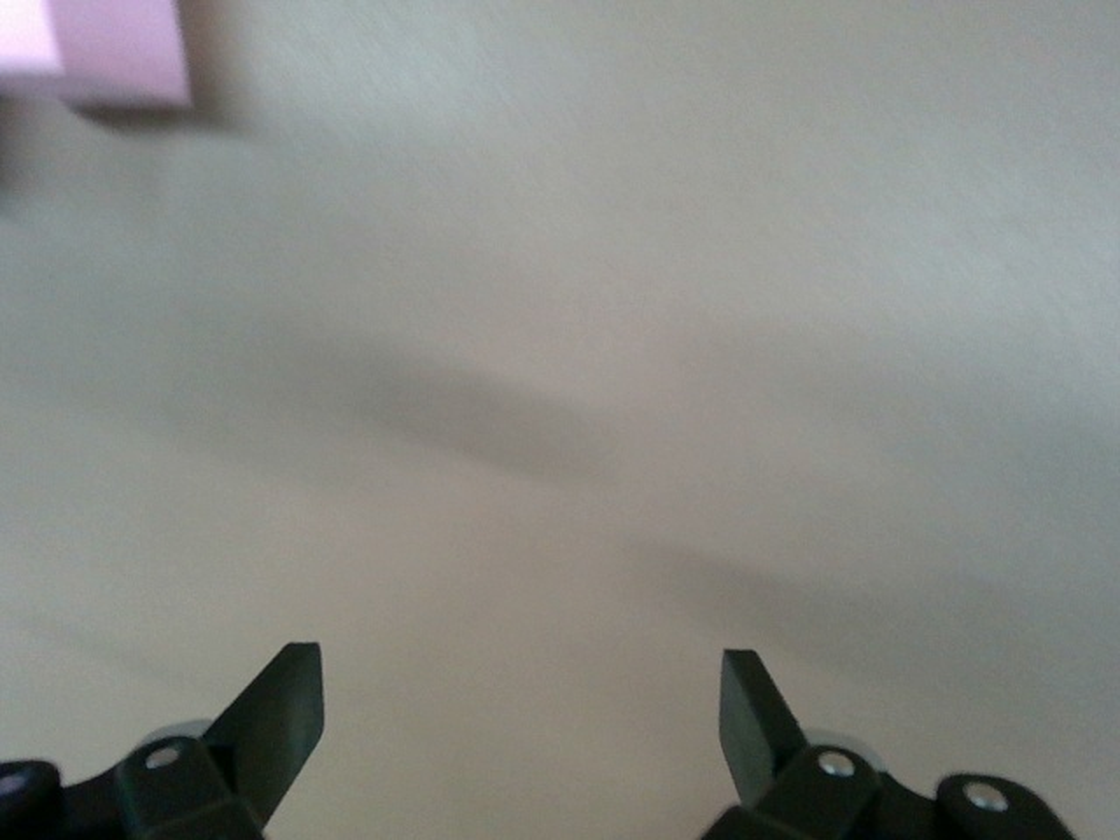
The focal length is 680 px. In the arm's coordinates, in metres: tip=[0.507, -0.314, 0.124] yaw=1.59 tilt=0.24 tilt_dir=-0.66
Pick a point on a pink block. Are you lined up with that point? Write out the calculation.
Pink block: pixel (76, 51)
Where the gripper would land: (586, 491)
Offset right in the image ≈ -0.157 m
Offset up in the image ≈ 0.166 m
Image right, in the arm's axes = (cos(yaw), sin(yaw)) = (cos(1.59), sin(1.59)) = (-0.019, 1.000)
Image up, in the arm's axes = (-sin(yaw), cos(yaw)) = (-1.000, -0.019)
Move = offset right · image right + offset up · image up = -0.157 · (-0.019, 1.000) + 0.166 · (-1.000, -0.019) = (-0.163, -0.160) m
Goal = tip + move = (0.507, -0.314) + (-0.163, -0.160) = (0.344, -0.474) m
Distance to move = √((-0.163)² + (-0.160)²) = 0.228 m
Lined up (within 0.02 m)? 0.228 ≥ 0.02, so no
